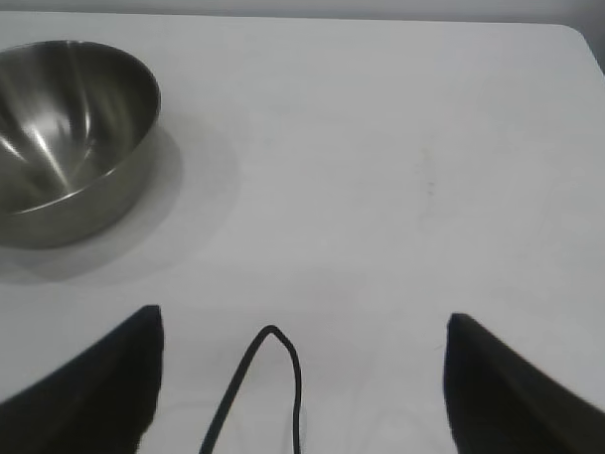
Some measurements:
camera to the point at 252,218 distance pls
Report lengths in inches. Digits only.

17.0

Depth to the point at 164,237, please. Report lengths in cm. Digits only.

42.0

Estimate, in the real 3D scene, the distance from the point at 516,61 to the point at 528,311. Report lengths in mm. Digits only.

322

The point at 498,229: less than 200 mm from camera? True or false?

false

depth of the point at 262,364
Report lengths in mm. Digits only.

348

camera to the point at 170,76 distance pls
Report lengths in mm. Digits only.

569

